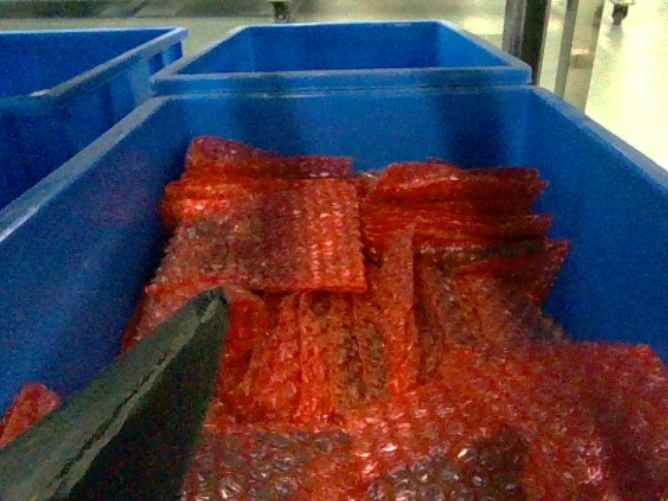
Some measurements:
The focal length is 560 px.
- In the end effector's frame, what displacement reaches the red bubble-wrap bags at (361, 305)? Give it in inches.
- About 1.4 inches left, 6.7 inches down and 7.1 inches forward.
